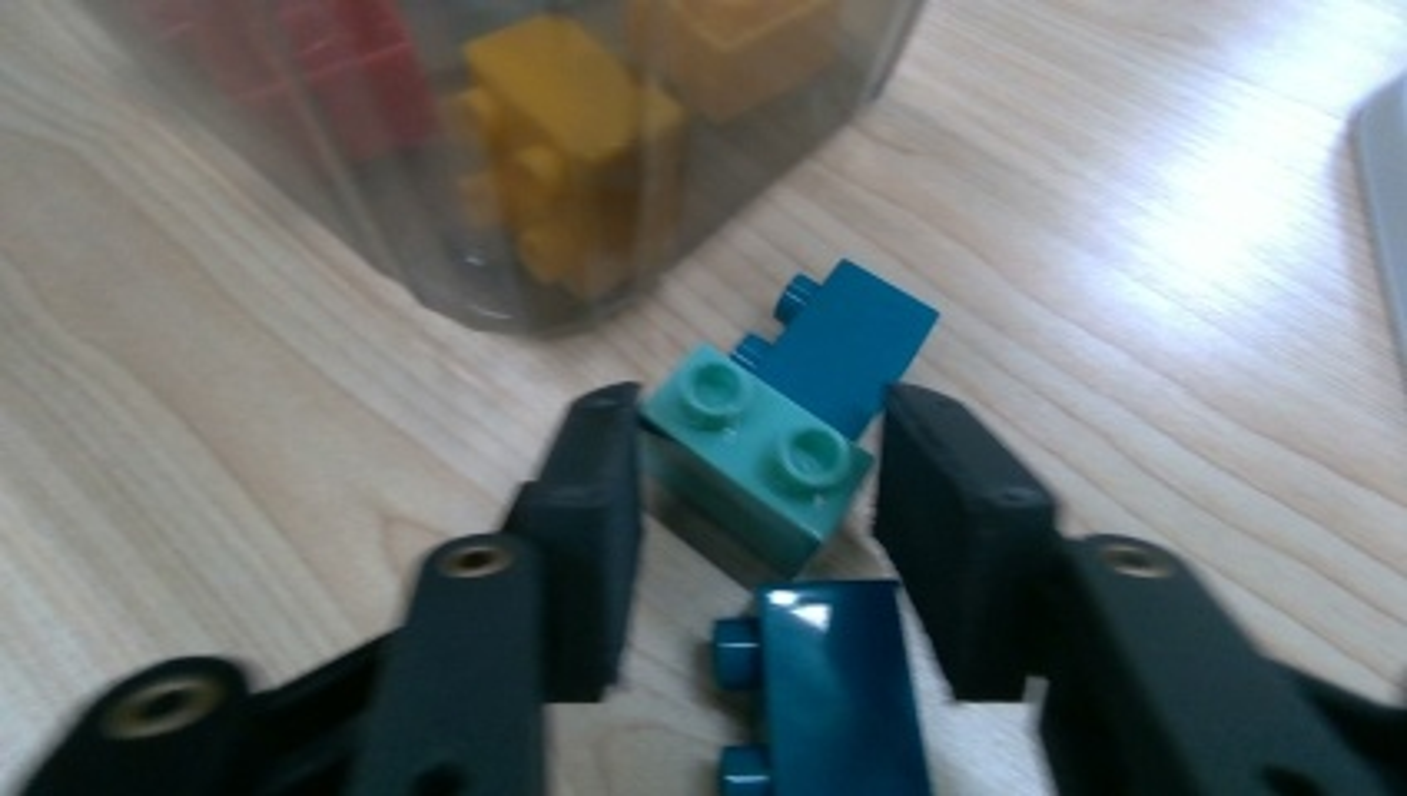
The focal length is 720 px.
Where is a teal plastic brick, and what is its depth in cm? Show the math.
Location: (748, 459)
Edge pixels: (655, 393), (836, 523)
Size in pixels = √((836 - 655)² + (523 - 393)²) = 223 px
True size ≈ 2.7 cm
Depth = focal length · true size / size in pixels = 720 · 2.7 / 223 = 8.7 cm
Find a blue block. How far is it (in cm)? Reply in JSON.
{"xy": [857, 323], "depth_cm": 10.5}
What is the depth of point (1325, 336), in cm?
14.3
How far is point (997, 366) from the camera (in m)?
0.13
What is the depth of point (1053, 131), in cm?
16.7
